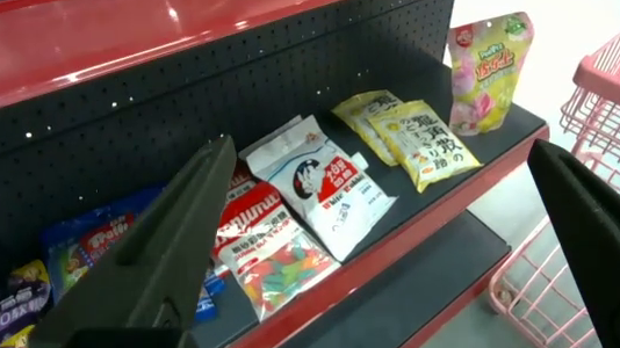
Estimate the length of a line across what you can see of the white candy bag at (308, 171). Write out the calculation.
True span: about 20.9 cm
Edge pixels: (275, 138), (368, 231)
Apparent span = sqrt((368 - 275)^2 + (231 - 138)^2) = 132 px
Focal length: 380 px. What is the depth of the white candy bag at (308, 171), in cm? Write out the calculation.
Depth = focal length * true span / apparent span = 380 * 20.9 / 132 = 60.2 cm
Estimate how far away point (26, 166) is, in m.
0.473
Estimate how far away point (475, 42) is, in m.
0.622
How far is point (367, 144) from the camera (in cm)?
68.3
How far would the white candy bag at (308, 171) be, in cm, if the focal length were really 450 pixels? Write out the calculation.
Depth = focal length * true span / apparent span = 450 * 20.9 / 132 = 71.2 cm
